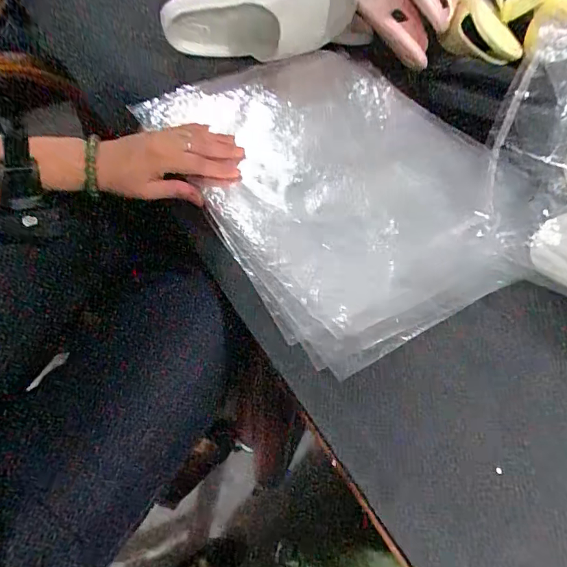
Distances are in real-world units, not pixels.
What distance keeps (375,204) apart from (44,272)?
0.36 metres

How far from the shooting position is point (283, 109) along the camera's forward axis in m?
0.59

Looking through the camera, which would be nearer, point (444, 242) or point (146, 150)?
point (444, 242)

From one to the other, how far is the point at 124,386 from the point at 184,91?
386 millimetres

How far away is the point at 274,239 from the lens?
0.43 metres

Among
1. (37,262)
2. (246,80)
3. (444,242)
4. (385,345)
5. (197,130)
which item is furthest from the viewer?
(246,80)

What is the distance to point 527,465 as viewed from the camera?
1.337 ft

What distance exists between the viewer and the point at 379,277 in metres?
0.40

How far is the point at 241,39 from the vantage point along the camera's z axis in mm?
706

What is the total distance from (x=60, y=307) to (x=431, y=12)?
698 millimetres

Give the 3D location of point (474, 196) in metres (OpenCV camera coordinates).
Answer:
(0.188, -0.086, 0.443)

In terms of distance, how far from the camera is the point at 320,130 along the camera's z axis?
55.8cm

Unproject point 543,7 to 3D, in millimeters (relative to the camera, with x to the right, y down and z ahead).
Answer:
(355, -376, 612)

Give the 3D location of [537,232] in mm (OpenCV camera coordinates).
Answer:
(211, -42, 373)

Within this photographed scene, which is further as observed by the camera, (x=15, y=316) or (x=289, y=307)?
(x=15, y=316)

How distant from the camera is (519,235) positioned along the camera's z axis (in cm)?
38.6

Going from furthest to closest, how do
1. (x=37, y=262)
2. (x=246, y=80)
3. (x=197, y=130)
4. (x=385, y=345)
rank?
1. (x=246, y=80)
2. (x=197, y=130)
3. (x=37, y=262)
4. (x=385, y=345)

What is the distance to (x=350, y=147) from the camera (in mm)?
553

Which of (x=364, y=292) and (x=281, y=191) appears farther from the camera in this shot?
(x=281, y=191)

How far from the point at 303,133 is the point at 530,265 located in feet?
0.99

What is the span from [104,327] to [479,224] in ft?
1.36

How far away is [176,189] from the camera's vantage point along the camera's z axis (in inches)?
19.44

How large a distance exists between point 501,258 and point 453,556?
0.975ft
